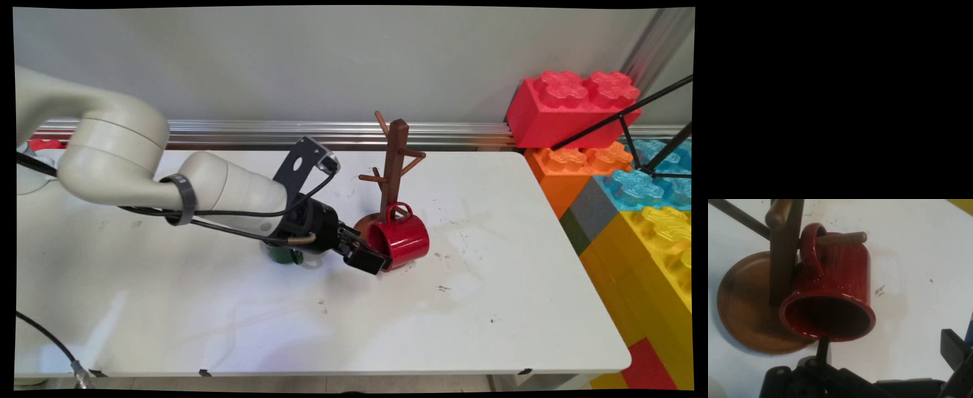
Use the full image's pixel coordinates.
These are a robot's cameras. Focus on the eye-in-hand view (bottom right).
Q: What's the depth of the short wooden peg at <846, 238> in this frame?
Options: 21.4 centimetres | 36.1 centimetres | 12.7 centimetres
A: 21.4 centimetres
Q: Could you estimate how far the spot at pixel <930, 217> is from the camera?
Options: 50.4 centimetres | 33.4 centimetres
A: 50.4 centimetres
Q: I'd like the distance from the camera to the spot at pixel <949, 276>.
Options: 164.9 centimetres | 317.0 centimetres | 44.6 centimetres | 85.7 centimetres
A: 44.6 centimetres
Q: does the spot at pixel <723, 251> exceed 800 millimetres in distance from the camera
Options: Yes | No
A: No
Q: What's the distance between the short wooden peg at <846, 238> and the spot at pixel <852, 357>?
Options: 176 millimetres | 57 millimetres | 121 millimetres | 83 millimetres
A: 176 millimetres
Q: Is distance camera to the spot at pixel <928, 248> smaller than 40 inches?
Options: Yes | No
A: Yes
